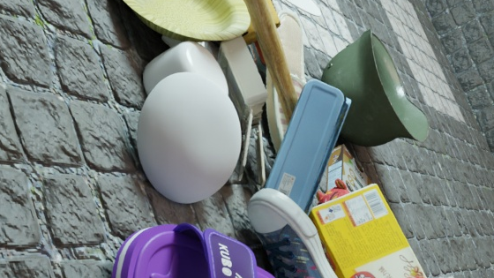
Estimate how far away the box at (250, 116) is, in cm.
107.5
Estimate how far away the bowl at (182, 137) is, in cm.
91.1
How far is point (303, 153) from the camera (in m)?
1.101
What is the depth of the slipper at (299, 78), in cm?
127.2
